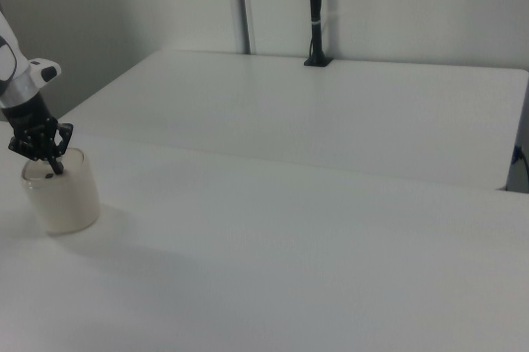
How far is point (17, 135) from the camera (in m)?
1.129
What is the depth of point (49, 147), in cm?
114.5
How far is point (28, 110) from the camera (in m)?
1.072
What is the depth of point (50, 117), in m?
1.119
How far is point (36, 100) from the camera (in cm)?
107.9
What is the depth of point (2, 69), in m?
0.946
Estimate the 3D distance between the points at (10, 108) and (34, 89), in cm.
6.0
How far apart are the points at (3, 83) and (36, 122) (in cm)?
14.9
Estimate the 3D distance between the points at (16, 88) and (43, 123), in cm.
10.0
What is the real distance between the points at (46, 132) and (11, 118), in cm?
7.3
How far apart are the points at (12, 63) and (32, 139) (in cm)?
19.0
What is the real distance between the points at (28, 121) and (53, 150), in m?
0.091
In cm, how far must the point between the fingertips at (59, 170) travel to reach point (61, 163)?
2.4
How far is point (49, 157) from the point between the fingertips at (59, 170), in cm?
4.0
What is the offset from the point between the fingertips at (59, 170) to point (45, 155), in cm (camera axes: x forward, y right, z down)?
-4.1, -1.5, -2.8
